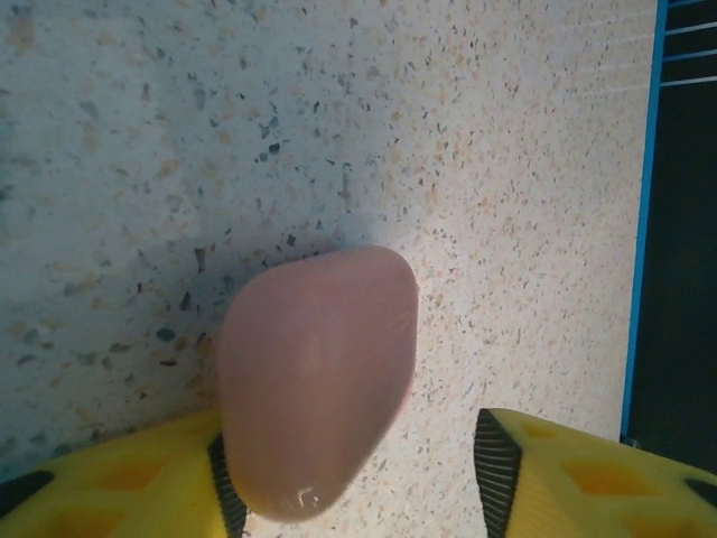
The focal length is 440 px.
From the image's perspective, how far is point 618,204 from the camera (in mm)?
285

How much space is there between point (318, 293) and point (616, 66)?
0.824 feet

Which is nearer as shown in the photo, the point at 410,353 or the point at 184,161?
the point at 184,161

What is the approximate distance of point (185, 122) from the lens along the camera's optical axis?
3.08 inches

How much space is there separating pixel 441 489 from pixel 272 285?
0.447 ft

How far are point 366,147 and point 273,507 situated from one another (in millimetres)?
83

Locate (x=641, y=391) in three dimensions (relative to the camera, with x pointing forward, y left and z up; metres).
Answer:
(0.445, -0.292, -0.127)

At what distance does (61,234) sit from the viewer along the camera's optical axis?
67mm

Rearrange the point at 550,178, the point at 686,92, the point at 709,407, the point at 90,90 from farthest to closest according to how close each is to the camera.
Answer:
the point at 709,407, the point at 686,92, the point at 550,178, the point at 90,90

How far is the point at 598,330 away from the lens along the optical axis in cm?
29.6

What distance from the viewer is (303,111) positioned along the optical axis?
9.6cm

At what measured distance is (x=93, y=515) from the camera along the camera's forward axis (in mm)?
55

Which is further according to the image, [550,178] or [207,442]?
[550,178]

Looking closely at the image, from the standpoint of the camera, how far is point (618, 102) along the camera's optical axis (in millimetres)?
252

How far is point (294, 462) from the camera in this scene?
2.68 inches

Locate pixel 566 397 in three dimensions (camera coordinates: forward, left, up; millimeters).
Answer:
(266, -127, -79)

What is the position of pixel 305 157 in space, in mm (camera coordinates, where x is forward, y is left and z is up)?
(98, 12, 25)

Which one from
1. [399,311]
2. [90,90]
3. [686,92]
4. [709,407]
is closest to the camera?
[90,90]

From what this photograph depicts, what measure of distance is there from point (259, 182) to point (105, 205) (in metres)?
0.03

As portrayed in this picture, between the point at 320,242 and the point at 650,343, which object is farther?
the point at 650,343

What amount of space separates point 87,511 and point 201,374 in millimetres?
34

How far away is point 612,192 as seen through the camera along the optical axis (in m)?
0.27

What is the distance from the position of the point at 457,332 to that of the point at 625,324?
0.26 metres
